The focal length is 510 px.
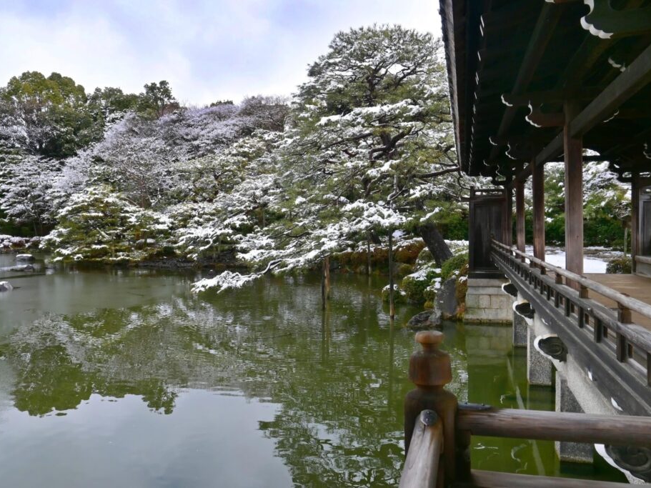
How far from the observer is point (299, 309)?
12.2 meters

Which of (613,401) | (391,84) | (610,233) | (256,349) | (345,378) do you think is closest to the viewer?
(613,401)

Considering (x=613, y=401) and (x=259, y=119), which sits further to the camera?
(x=259, y=119)

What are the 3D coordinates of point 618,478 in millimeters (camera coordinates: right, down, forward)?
(2426, 1940, 4133)

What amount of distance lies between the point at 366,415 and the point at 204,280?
6.67m

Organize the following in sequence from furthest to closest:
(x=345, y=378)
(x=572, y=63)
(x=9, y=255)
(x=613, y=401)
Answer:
(x=9, y=255) > (x=345, y=378) > (x=572, y=63) > (x=613, y=401)

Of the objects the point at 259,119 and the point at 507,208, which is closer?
the point at 507,208

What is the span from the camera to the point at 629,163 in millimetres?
6503

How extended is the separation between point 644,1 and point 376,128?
800 cm

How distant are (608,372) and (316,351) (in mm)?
6467

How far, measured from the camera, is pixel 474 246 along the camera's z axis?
32.6ft

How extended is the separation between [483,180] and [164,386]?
864 cm

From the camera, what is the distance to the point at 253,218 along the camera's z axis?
17729mm

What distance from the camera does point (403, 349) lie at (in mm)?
8507

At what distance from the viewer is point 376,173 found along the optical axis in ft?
33.5

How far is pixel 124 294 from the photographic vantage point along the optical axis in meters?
14.8

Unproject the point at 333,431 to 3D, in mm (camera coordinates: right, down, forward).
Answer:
(88, 2044, 5511)

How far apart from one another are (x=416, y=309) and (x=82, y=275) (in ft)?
43.8

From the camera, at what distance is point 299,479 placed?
14.9ft

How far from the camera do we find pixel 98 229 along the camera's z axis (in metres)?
21.5

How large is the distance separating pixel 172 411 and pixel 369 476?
9.25 ft

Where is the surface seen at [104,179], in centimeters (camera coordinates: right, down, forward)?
(-1077, -314, 2504)

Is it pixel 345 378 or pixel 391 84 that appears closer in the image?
pixel 345 378
